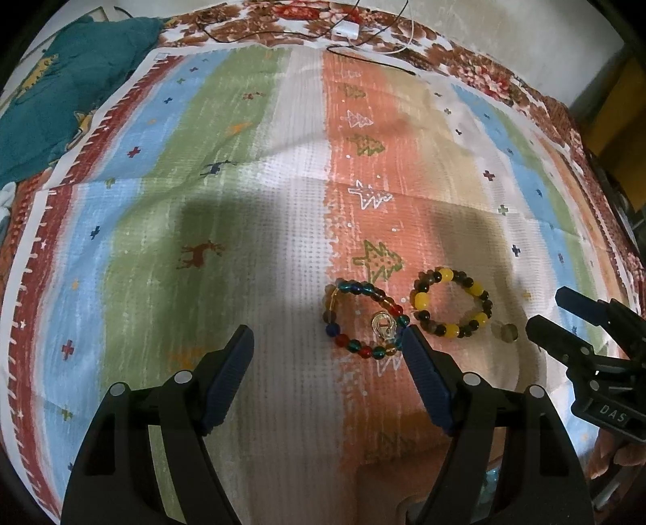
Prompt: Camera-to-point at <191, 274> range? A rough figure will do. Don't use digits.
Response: Sixteen centimetres

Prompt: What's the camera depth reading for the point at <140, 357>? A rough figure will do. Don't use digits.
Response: Thirteen centimetres

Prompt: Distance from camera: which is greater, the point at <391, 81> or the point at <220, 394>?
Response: The point at <391, 81>

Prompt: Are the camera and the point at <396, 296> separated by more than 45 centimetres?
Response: No

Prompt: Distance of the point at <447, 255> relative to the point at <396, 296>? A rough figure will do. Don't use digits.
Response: Seven centimetres

